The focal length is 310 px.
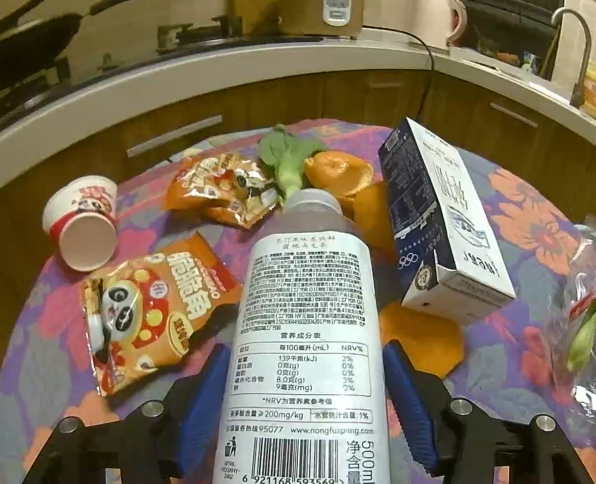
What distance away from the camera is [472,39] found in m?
1.00

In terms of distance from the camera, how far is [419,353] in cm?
13.9

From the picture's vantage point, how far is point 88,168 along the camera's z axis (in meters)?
0.30

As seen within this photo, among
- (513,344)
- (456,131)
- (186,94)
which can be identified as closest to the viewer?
(513,344)

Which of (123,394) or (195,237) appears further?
(195,237)

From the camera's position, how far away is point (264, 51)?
0.38 m

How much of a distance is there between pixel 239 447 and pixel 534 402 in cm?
17.5

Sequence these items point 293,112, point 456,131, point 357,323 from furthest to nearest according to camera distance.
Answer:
point 456,131, point 293,112, point 357,323

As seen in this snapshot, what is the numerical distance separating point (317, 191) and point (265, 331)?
9.7cm

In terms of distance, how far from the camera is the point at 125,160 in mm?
335

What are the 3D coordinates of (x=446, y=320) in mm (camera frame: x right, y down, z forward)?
(82, 42, 149)

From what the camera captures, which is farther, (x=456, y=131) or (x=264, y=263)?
(x=456, y=131)

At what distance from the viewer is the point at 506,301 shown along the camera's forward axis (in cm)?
12.9

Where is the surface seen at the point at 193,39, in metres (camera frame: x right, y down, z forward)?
(-0.232, -0.454, 0.540)

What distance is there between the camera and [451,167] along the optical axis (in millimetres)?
181

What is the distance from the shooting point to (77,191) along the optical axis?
0.21 m

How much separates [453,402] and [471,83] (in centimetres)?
88.4

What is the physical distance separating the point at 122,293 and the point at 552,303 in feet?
1.02

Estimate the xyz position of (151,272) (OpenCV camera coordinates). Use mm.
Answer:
(-90, 17, 171)

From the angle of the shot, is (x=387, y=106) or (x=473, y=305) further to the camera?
(x=387, y=106)

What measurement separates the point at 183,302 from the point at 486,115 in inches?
34.45

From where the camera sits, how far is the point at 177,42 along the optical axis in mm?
540
